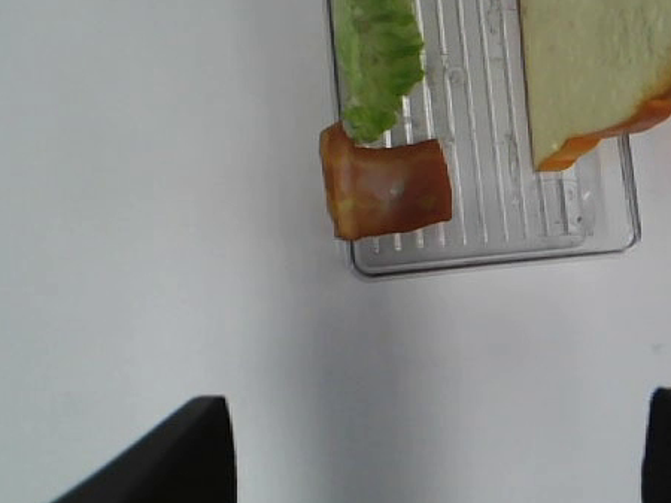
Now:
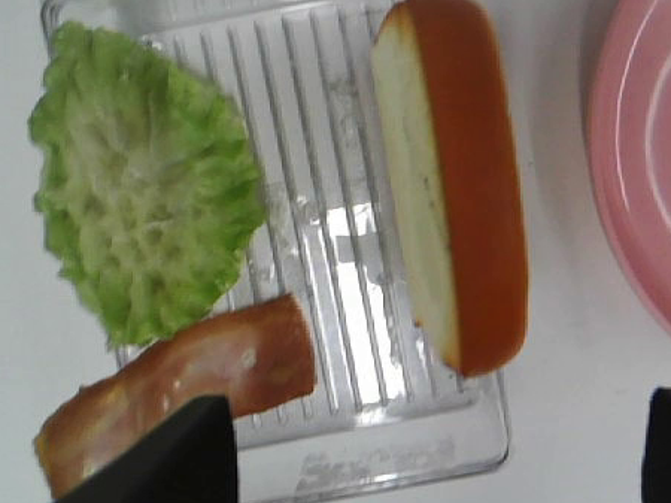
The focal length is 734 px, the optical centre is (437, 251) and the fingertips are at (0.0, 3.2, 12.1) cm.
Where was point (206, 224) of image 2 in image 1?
[380, 71]
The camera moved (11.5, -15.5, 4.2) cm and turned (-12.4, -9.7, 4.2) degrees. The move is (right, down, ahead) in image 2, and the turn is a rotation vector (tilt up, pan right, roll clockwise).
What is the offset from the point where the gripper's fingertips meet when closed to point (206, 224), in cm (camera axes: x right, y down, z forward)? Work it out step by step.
Match in image 1: (380, 71)
Lens distortion: small
Without the rotation = (380, 71) rotated by (12.4, 9.7, -4.2) degrees = (485, -109)
Shift in y = -109 − 224 = -333 px
Pixels from centre = -109 − 251 = -360 px
Depth = (focal length × move down − pixels from centre × move ahead) ÷ shift = (734 × (-15.5) − (-360) × 4.2) ÷ (-333) = (-11377 − (-1512)) ÷ (-333) = -9865 ÷ (-333) = 29.6 cm
Right of the camera = (x − centre x) × depth ÷ focal length = (206 − 437) × 29.6 ÷ 734 = -9.3 cm
Down from the camera = (y − centre y) × depth ÷ focal length = (224 − 251) × 29.6 ÷ 734 = -1.1 cm
From the fingertips = (right, down, depth) − fingertips = (-9.3, -1.1, 29.6) − (0.0, 3.2, 12.1) = (-9.3, -4.3, 17.5) cm
Between the fingers? no
